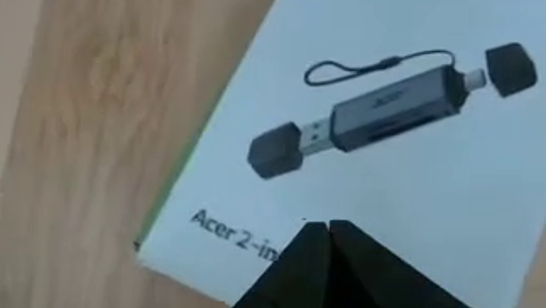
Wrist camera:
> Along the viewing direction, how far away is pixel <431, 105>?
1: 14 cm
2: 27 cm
1
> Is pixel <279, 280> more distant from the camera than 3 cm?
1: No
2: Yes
2
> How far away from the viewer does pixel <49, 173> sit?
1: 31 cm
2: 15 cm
2
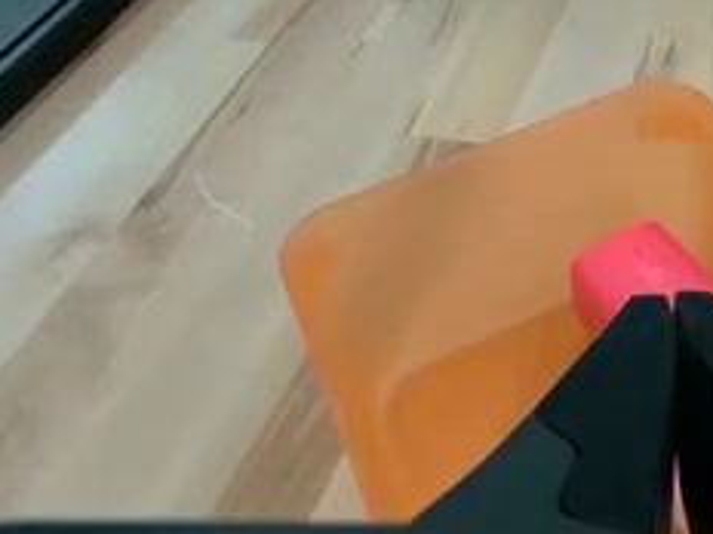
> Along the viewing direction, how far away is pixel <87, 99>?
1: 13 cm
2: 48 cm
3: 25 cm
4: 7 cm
2
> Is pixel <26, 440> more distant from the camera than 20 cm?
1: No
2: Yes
2
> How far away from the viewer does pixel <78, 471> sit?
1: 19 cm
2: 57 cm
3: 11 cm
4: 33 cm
4
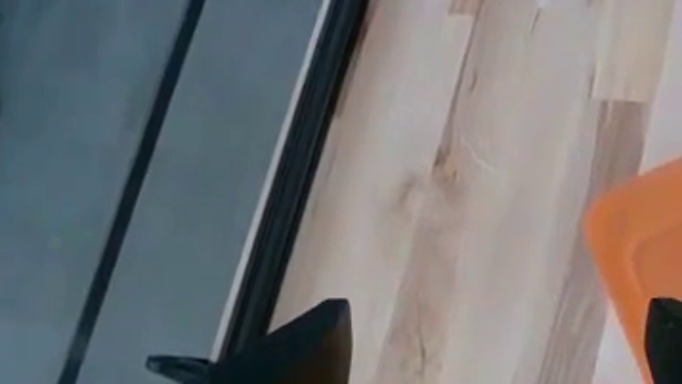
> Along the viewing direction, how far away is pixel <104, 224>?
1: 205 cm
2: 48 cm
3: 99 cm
1
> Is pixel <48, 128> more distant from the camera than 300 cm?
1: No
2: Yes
1
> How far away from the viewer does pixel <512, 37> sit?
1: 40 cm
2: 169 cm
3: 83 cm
1
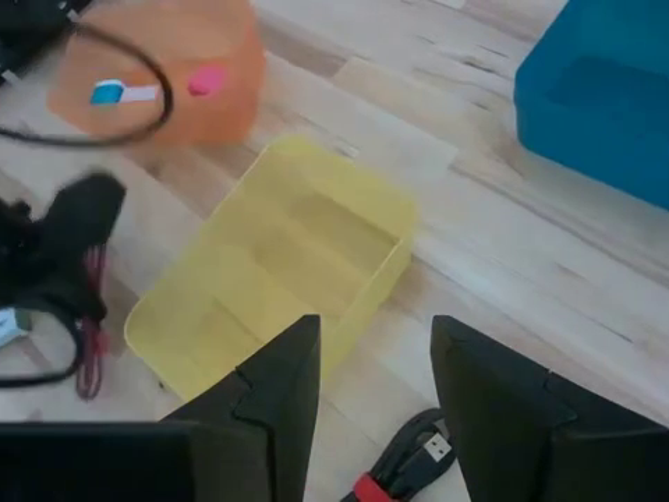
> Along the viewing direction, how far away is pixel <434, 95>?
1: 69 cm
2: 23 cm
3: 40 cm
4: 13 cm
3
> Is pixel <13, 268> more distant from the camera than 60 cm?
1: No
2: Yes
1
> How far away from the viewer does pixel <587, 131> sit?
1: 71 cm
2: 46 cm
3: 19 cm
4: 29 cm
4
